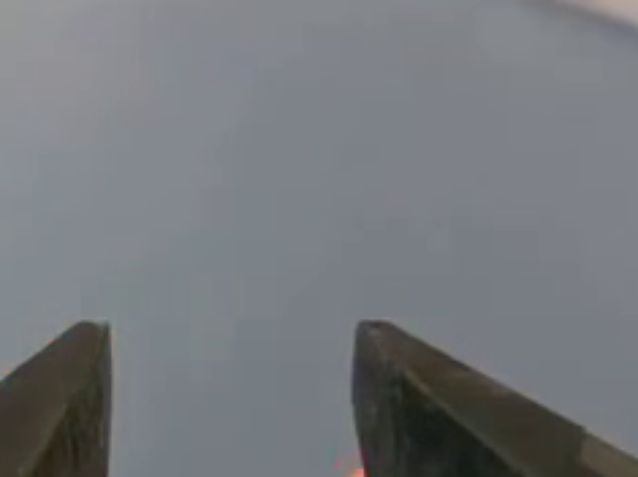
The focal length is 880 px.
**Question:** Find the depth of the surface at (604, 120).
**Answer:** 43.7 cm

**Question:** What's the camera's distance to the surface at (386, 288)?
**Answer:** 32.6 cm

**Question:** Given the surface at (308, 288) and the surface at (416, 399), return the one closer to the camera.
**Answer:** the surface at (416, 399)

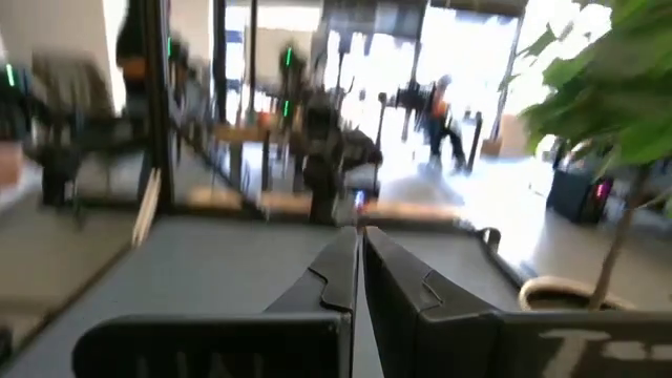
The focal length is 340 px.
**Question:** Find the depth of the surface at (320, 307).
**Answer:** 6.1 cm

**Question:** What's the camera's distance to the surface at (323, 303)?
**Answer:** 6.2 cm

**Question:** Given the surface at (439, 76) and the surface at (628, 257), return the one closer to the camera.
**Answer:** the surface at (628, 257)

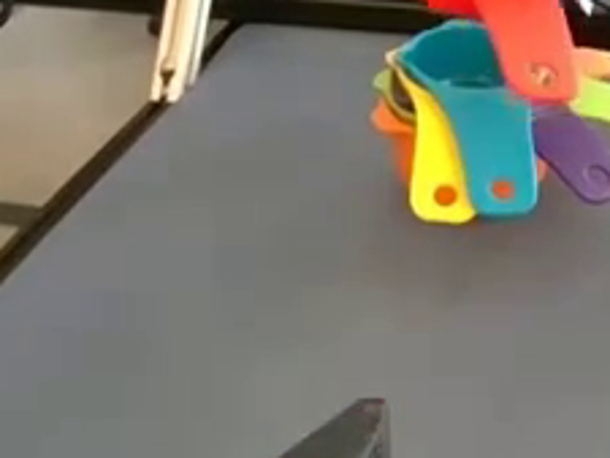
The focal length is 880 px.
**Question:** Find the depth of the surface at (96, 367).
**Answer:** 40.2 cm

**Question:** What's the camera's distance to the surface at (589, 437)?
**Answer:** 32.2 cm

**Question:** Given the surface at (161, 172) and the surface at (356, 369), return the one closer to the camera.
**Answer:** the surface at (356, 369)

